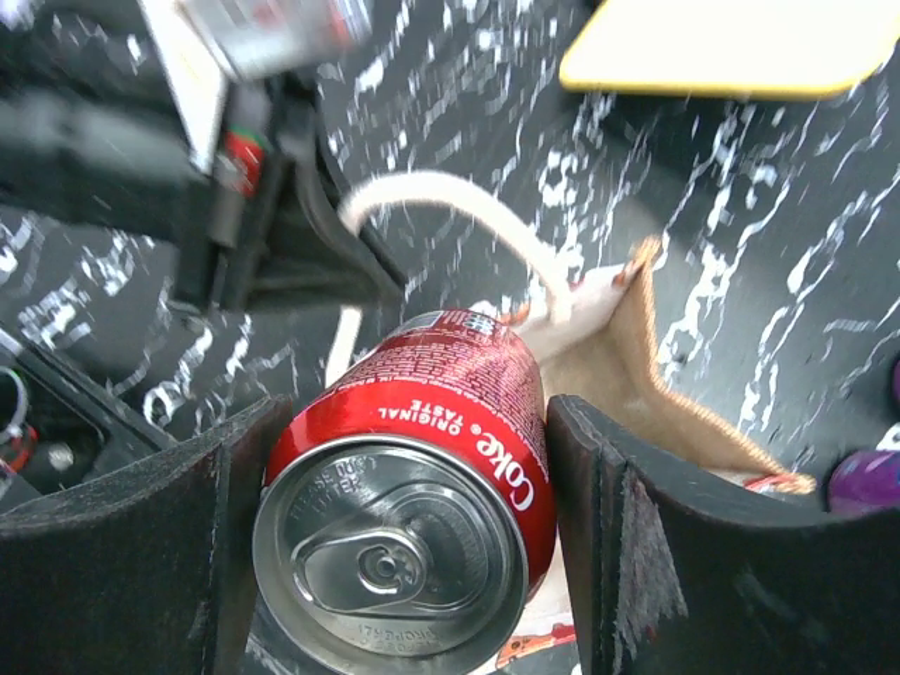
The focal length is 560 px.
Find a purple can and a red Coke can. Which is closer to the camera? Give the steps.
Purple can: at (864, 485), depth ≈ 31.8 cm
Red Coke can: at (404, 533), depth ≈ 10.4 cm
Comparison: 10.4 < 31.8
Closer to the camera: red Coke can
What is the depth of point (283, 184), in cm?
17.9
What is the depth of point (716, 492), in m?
0.081
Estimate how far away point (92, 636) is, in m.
0.065
